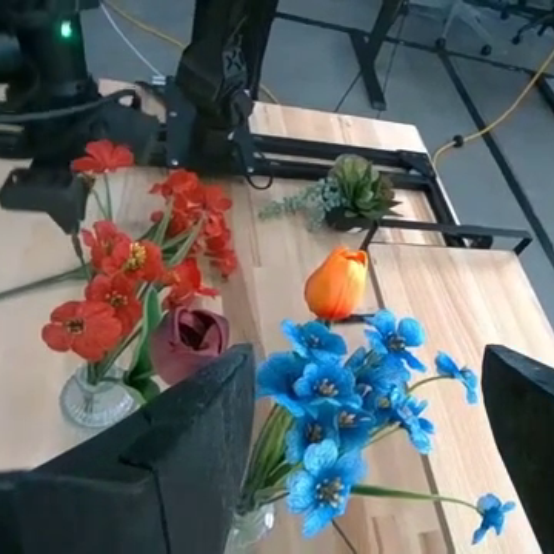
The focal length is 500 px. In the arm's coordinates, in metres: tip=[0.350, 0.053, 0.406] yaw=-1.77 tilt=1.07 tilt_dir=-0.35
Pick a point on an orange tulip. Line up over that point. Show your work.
Orange tulip: at (336, 283)
Where the gripper would land: (290, 493)
Gap right in the picture: about 0.024 m
Gap up in the picture: about 0.122 m
Picture right, in the arm's axes = (cos(yaw), sin(yaw)) = (cos(-1.77), sin(-1.77)) = (-0.198, -0.980)
Picture up, in the arm's axes = (-sin(yaw), cos(yaw)) = (0.980, -0.198)
Move = gap right * picture right + gap up * picture up = 0.024 * (-0.198, -0.980) + 0.122 * (0.980, -0.198) = (0.115, -0.048) m
New position = tip + move = (0.350, 0.053) + (0.115, -0.048) = (0.465, 0.005) m
Distance to move = sqrt(0.115^2 + (-0.048)^2) = 0.125 m
Lined up before moving (within 0.02 m)? 0.125 >= 0.02, so no
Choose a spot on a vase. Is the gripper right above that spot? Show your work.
Vase: at (96, 405)
Where the gripper would land: (290, 493)
Gap right in the picture: about -0.122 m
Gap up in the picture: about 0.118 m
Picture right, in the arm's axes = (cos(yaw), sin(yaw)) = (cos(-1.77), sin(-1.77)) = (-0.198, -0.980)
Picture up, in the arm's axes = (-sin(yaw), cos(yaw)) = (0.980, -0.198)
Move = gap right * picture right + gap up * picture up = -0.122 * (-0.198, -0.980) + 0.118 * (0.980, -0.198) = (0.140, 0.096) m
New position = tip + move = (0.350, 0.053) + (0.140, 0.096) = (0.490, 0.149) m
Distance to move = sqrt(0.140^2 + 0.096^2) = 0.170 m
Lined up (within 0.02 m)? 0.170 >= 0.02, so no
